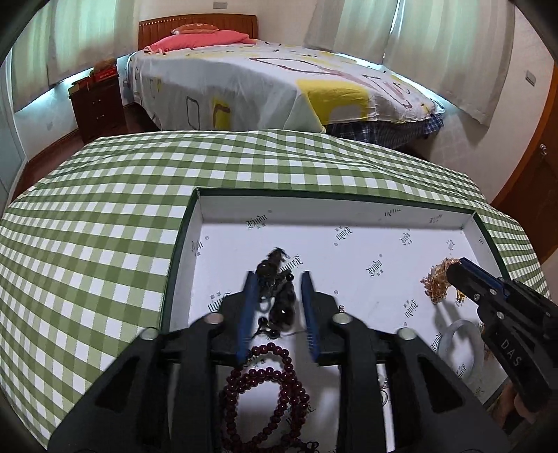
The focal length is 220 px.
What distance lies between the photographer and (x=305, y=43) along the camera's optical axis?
4.802 ft

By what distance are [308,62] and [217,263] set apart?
71.9cm

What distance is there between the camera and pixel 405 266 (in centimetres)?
17.0

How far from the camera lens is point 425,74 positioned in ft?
3.00

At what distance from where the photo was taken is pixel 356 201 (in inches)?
6.88

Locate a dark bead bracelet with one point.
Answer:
(277,300)

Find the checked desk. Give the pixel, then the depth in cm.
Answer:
(105, 209), 17.1 cm

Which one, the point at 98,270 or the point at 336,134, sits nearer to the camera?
the point at 98,270

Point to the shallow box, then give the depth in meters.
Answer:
[349, 204], 0.176 meters

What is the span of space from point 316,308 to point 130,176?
0.24 metres

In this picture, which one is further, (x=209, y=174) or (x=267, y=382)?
(x=209, y=174)

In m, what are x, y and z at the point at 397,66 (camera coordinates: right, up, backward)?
(0.857, 1.151, -1.059)

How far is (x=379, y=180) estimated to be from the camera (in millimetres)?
233

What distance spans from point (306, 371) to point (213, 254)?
0.11m

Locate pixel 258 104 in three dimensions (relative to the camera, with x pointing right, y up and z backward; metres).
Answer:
(-0.040, 0.231, -0.364)

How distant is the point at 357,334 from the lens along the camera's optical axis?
0.215 feet

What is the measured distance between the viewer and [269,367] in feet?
0.34

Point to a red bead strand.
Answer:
(265, 390)

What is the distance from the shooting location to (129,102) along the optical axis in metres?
1.42

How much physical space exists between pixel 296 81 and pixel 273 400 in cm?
41.4

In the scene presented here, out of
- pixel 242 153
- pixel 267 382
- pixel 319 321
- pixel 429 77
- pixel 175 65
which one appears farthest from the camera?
pixel 429 77
